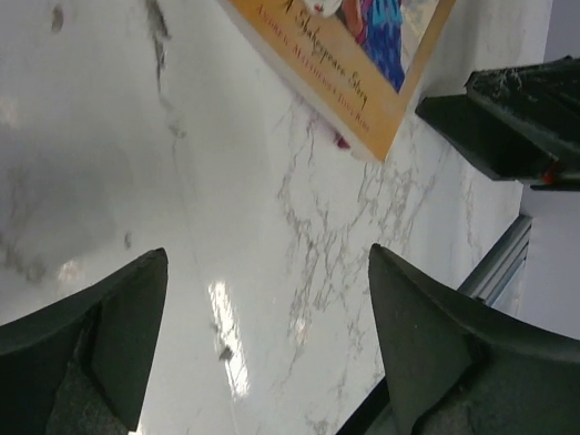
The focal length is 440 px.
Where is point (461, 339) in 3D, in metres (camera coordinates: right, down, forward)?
(0.030, 0.021, 0.077)

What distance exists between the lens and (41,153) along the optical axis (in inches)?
5.15

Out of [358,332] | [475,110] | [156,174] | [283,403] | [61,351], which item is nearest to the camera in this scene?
[61,351]

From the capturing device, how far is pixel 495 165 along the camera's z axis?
31.2 centimetres

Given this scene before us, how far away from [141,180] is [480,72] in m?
0.180

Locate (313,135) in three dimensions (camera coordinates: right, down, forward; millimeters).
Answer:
(12, -43, 229)

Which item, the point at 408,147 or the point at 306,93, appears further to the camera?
the point at 408,147

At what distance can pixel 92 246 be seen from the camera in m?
0.152

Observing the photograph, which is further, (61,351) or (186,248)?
(186,248)

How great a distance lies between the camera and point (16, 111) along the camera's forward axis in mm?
122

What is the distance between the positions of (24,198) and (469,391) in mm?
130

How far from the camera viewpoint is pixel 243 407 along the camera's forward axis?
245 millimetres

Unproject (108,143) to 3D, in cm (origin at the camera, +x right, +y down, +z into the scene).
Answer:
(-6.3, -2.5, 14.6)

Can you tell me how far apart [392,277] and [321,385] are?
213 millimetres

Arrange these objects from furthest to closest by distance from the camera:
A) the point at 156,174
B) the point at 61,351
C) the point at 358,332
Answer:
the point at 358,332 > the point at 156,174 > the point at 61,351

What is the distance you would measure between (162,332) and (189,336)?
0.053 ft

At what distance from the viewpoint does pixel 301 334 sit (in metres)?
0.270

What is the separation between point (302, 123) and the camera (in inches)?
8.64

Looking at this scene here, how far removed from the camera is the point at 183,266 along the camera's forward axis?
0.609 feet

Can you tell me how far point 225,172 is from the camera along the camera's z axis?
0.622ft

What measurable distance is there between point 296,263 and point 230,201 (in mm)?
68

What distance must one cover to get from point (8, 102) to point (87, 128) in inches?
0.95

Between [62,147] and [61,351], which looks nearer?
[61,351]
